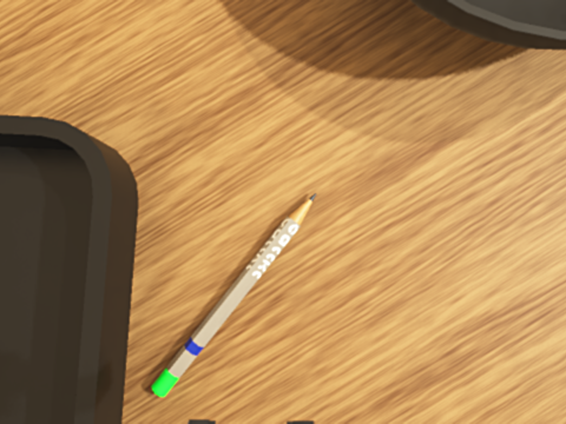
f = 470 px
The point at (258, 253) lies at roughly 211 millimetres from the camera.
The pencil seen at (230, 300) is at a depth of 208 millimetres.
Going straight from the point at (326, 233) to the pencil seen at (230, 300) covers 53 millimetres.
